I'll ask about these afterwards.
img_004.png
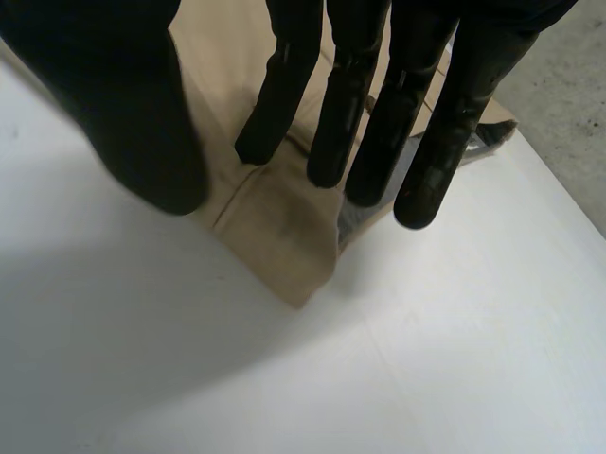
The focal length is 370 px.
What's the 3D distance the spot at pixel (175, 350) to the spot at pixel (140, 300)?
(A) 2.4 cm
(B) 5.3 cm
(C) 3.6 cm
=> (C)
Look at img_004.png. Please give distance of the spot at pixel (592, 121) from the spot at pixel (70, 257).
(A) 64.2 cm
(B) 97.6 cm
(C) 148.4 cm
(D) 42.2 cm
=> (A)
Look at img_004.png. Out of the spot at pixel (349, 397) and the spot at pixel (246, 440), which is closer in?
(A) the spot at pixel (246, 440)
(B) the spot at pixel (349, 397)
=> (A)
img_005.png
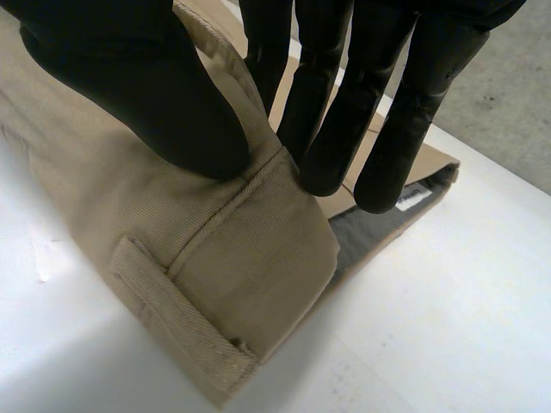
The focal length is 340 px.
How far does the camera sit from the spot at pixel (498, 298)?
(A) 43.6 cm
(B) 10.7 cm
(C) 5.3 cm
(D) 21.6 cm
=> (D)
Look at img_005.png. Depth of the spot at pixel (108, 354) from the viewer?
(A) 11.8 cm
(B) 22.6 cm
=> (A)
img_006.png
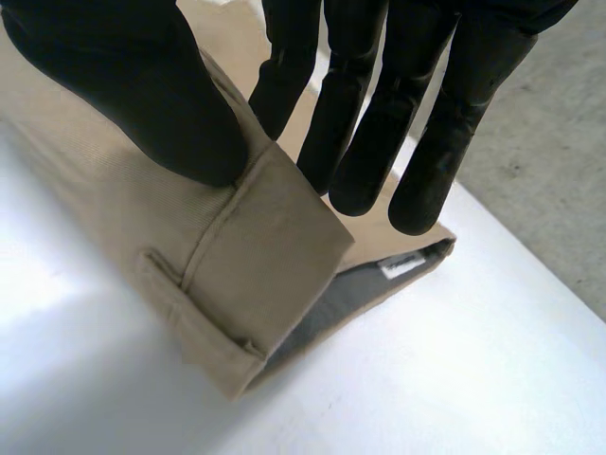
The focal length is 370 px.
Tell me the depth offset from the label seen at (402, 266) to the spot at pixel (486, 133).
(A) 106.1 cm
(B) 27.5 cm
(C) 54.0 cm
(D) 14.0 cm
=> (B)
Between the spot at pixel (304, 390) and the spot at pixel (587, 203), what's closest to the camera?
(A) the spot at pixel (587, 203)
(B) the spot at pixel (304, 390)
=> (B)
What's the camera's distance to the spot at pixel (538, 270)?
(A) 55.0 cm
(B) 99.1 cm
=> (A)
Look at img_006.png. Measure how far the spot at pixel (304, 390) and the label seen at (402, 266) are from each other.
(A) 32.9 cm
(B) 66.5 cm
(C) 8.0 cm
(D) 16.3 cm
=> (D)
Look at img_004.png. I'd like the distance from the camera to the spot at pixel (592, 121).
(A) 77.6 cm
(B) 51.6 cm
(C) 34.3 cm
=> (B)
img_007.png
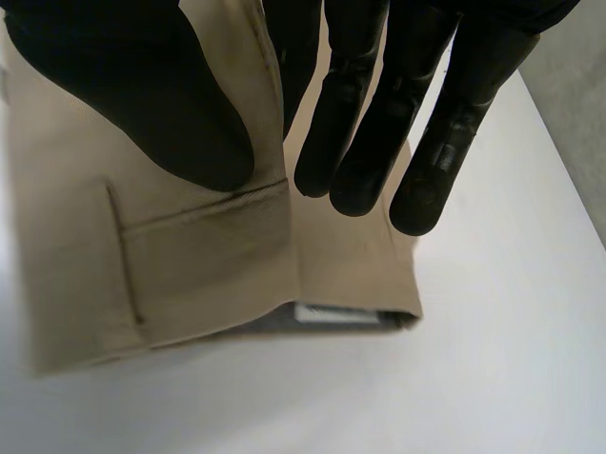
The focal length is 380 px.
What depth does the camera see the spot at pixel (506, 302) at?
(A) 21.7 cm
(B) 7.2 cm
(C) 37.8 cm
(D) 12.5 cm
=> (C)
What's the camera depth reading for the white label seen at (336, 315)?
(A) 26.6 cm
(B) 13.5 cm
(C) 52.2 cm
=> (A)
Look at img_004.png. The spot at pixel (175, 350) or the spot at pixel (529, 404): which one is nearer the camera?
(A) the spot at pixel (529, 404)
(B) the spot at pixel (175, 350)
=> (B)
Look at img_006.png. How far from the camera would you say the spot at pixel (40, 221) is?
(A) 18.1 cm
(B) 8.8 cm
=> (A)
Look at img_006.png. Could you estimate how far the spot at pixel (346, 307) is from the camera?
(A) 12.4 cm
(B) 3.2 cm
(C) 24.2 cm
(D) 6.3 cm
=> (C)
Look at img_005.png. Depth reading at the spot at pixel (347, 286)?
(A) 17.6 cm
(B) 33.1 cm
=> (A)
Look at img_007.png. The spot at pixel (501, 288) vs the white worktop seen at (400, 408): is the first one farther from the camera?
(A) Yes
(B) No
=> (A)
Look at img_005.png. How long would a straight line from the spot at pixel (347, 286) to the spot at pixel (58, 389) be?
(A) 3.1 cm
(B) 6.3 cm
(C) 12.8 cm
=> (C)
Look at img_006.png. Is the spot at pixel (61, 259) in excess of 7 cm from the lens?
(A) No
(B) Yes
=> (B)
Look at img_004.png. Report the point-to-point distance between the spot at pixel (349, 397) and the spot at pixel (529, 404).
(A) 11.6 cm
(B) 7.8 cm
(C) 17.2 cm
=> (C)
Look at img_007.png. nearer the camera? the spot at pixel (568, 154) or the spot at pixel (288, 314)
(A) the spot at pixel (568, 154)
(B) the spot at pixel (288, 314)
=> (B)
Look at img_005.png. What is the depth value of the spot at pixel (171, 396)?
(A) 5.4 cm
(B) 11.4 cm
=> (B)
